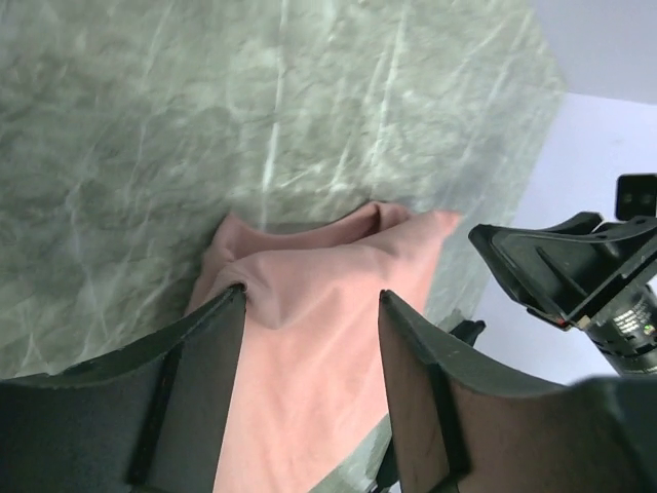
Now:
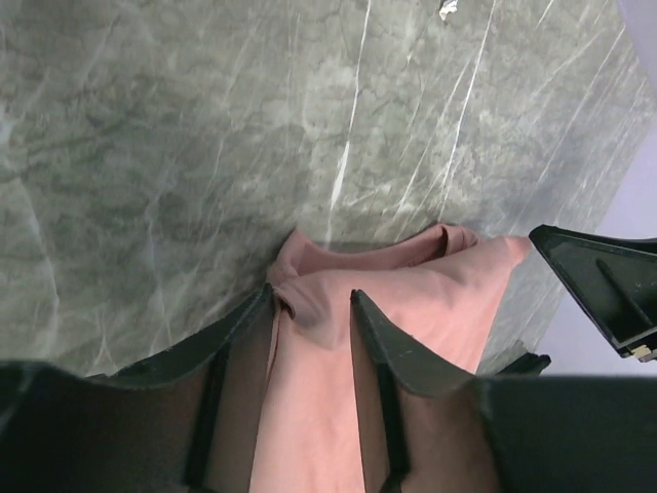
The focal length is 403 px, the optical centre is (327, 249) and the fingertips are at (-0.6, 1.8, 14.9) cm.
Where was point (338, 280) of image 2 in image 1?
[276, 261]
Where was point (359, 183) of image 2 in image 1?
[290, 164]
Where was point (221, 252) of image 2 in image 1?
[152, 239]
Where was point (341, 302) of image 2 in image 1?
[281, 282]
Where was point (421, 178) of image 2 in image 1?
[351, 157]
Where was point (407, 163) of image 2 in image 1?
[336, 143]
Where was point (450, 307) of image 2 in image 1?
[385, 279]
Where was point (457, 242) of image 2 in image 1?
[390, 218]
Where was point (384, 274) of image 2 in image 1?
[321, 252]
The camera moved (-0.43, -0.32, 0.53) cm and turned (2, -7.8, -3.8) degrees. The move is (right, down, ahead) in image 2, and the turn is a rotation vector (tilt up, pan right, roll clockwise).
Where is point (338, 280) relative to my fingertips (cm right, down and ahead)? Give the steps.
Same point in image 1: (276, 261)
Lens distortion: small
With the camera's turn undone = (276, 261) rotated by (-2, 7.8, 3.8) degrees = (330, 273)
Shift in x = 330 - 338 = -8 px, too small to triangulate
Estimated depth: about 17.4 cm
Right of the camera = (x - centre x) * depth / focal length = (338 - 327) * 17.4 / 403 = 0.5 cm
Down from the camera = (y - centre y) * depth / focal length = (280 - 249) * 17.4 / 403 = 1.3 cm
From the fingertips = (right, down, depth) - fingertips = (0.5, 1.3, 17.4) - (-0.6, 1.8, 14.9) = (1.1, -0.5, 2.5) cm
Between the fingers? no
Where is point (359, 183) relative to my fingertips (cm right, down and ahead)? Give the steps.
Same point in image 1: (290, 164)
Lens distortion: small
With the camera's turn undone = (290, 164) rotated by (-2, 7.8, 3.8) degrees = (350, 178)
Shift in x = 350 - 359 = -9 px, too small to triangulate
Estimated depth: about 20.9 cm
Right of the camera = (x - centre x) * depth / focal length = (359 - 327) * 20.9 / 403 = 1.7 cm
Down from the camera = (y - centre y) * depth / focal length = (183 - 249) * 20.9 / 403 = -3.4 cm
From the fingertips = (right, down, depth) - fingertips = (1.7, -3.4, 20.9) - (-0.6, 1.8, 14.9) = (2.3, -5.2, 6.0) cm
Between the fingers? no
